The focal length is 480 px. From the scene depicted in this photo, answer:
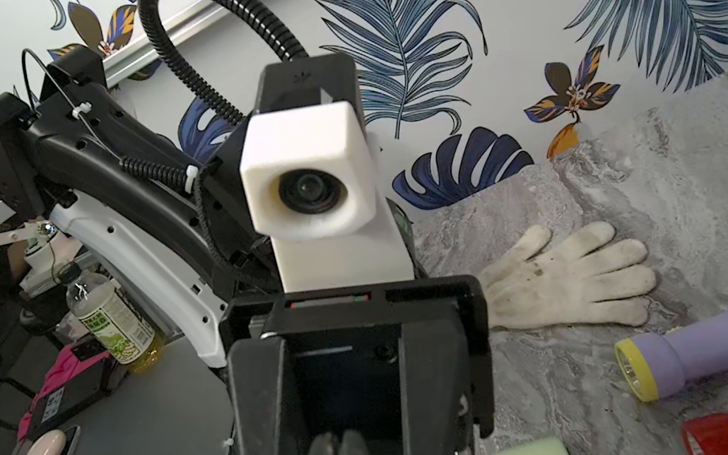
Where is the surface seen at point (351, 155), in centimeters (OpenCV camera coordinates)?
(-0.4, -1.9, 13.1)

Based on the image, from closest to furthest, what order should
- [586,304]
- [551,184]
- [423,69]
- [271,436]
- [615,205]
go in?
[271,436] < [586,304] < [615,205] < [551,184] < [423,69]

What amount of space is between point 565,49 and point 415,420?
0.682m

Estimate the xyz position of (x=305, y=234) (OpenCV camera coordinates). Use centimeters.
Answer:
(-1.9, 0.1, 14.8)

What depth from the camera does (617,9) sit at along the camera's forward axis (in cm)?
66.2

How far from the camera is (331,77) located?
0.451 feet

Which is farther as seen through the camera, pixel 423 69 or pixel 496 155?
pixel 496 155

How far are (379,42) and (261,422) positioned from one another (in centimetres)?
59.5

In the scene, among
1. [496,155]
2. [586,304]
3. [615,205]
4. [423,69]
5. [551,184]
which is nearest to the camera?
[586,304]

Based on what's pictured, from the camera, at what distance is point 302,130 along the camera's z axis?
13.0cm

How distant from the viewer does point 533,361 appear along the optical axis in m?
0.471

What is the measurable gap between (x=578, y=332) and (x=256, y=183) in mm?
424

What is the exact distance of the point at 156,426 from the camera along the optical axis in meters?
0.639

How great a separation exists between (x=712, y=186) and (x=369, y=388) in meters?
0.517

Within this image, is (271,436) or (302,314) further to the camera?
(302,314)

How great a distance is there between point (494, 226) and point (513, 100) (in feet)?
0.686

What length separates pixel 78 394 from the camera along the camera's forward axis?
73.1cm

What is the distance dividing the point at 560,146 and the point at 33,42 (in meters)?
0.772

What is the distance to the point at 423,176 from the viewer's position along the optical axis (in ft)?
2.532

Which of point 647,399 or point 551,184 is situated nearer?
point 647,399

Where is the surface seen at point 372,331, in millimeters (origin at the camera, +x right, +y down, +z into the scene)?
(2, 31, 156)

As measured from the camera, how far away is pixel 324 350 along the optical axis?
0.520ft

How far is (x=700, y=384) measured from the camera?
0.395 metres
